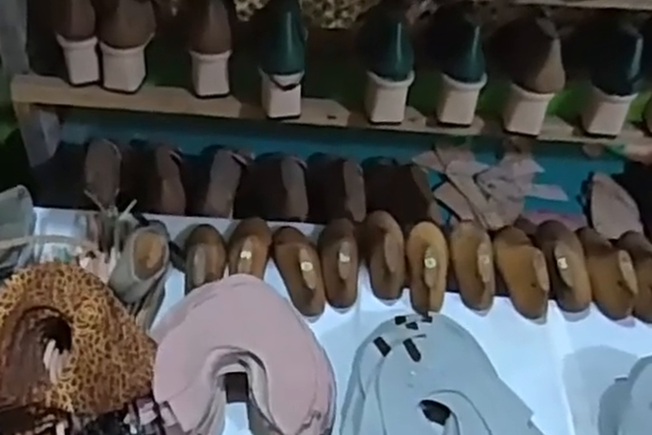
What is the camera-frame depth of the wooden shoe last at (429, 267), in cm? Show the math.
Opposite edges: (423, 221), (432, 313)
Real size across the line of sight ≈ 11.4 cm
Size in the image = √((432 − 423)² + (313 − 221)²) = 92 px
Focal length ≈ 750 px
Distance = focal length × real size ÷ size in the image = 750 × 11.4 ÷ 92 = 92.9 cm
